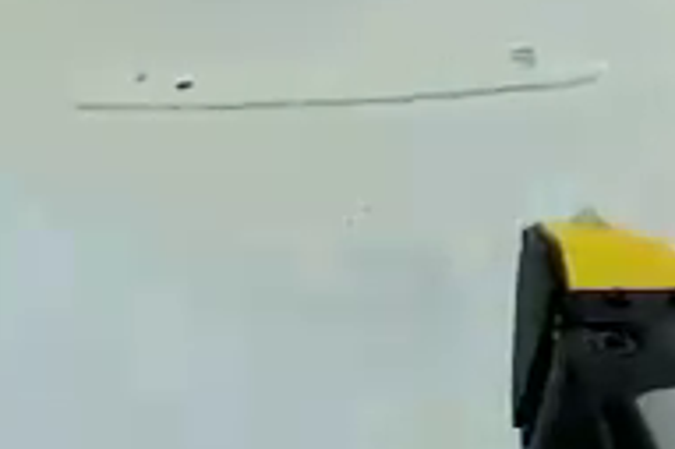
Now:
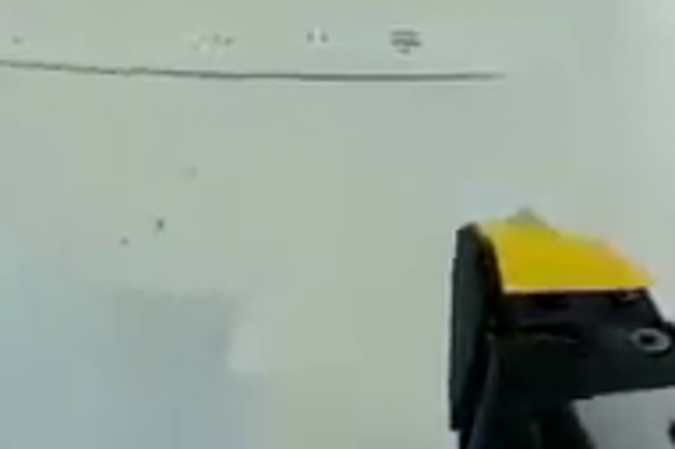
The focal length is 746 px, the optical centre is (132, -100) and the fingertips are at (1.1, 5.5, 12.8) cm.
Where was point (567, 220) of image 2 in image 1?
[626, 220]
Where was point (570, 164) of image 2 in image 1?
[666, 165]
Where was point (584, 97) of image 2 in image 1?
[671, 86]
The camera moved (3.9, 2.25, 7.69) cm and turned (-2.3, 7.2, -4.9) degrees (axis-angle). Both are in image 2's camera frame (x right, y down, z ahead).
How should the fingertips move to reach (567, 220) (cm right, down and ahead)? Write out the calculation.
Same point in image 1: (626, 220)
Lens distortion: too large to triangulate
Depth by eye ~ 16.6 cm
Right of the camera ~ 12.0 cm
Down from the camera ~ 8.8 cm
From the fingertips = (right, down, depth) - fingertips = (12.0, 8.8, 16.6) - (1.1, 5.5, 12.8) = (10.9, 3.3, 3.8) cm
Between the fingers? no
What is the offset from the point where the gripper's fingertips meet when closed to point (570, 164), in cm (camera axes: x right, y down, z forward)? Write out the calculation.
Same point in image 1: (666, 165)
Lens distortion: too large to triangulate
Depth by eye ~ 19.2 cm
Right of the camera ~ 13.6 cm
Down from the camera ~ 8.2 cm
From the fingertips = (right, down, depth) - fingertips = (13.6, 8.2, 19.2) - (1.1, 5.5, 12.8) = (12.5, 2.7, 6.4) cm
Between the fingers? no
